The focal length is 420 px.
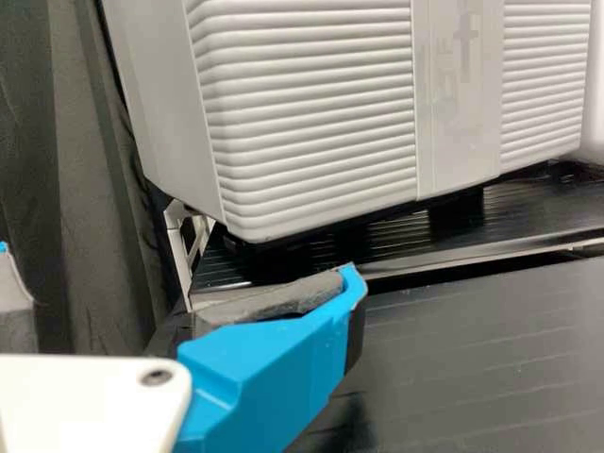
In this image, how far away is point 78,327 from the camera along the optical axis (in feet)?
2.957

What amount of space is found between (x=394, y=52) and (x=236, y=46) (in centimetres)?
12.1

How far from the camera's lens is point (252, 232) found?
1.019 feet

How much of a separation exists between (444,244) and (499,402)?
0.198m

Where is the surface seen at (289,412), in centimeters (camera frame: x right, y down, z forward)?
(-0.2, 4.5, 10.1)

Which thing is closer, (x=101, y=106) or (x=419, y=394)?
(x=419, y=394)

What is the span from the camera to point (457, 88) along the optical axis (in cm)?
35.4

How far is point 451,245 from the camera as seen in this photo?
383 millimetres

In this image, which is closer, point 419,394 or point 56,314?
point 419,394

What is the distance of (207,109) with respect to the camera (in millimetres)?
296

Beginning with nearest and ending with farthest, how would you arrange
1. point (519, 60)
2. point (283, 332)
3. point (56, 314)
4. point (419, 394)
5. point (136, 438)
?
1. point (136, 438)
2. point (283, 332)
3. point (419, 394)
4. point (519, 60)
5. point (56, 314)

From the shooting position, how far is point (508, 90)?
390 mm

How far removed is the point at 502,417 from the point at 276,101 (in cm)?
22.5

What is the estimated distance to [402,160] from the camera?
1.142 ft

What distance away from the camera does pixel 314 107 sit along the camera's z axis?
0.301m

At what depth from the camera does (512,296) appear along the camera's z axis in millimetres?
290

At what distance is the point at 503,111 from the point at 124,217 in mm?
792

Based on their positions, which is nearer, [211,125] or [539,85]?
[211,125]

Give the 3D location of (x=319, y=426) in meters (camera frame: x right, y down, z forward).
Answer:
(0.010, 0.098, 0.206)

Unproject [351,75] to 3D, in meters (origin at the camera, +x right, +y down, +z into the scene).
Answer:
(0.038, -0.106, 0.308)

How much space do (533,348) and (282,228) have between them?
0.574 ft

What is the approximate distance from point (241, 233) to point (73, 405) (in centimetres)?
24.4

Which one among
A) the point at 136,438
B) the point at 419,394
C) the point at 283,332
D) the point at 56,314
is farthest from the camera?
the point at 56,314
